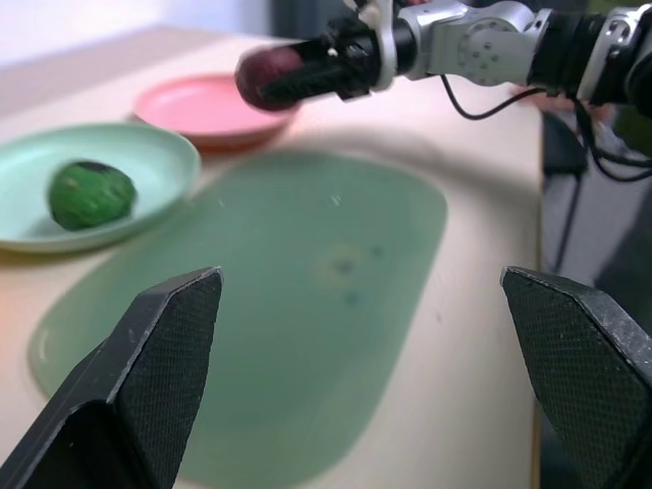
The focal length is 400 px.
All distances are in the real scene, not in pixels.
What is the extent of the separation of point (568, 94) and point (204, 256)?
32.7 cm

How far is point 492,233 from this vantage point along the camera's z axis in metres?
0.330

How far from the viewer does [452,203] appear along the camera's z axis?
1.188 ft

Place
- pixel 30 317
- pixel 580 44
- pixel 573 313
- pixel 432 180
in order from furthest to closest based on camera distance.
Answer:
pixel 432 180 → pixel 580 44 → pixel 30 317 → pixel 573 313

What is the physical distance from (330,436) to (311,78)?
27.4cm

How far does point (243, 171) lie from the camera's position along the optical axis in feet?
1.271

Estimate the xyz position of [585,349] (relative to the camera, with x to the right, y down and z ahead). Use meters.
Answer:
(0.046, 0.018, 0.070)

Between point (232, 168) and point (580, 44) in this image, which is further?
point (232, 168)

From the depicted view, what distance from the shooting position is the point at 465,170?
409 mm

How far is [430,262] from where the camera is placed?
0.298m

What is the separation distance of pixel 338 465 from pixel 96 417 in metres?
0.154

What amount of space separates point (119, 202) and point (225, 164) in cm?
12.9

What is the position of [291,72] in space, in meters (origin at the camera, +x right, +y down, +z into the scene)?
(-0.028, -0.145, 0.334)

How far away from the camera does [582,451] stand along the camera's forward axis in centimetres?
7.1

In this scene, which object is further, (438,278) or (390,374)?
(438,278)

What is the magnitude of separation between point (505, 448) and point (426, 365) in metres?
0.056

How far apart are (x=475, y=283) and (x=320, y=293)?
0.362 feet

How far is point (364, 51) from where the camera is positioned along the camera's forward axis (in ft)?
1.109

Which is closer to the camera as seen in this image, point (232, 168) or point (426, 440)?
point (426, 440)

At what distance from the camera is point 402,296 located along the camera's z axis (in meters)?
0.270

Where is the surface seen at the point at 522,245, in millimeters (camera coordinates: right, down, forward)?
(157, 0, 320)

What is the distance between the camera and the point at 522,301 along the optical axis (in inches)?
3.63

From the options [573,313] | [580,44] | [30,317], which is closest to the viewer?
[573,313]
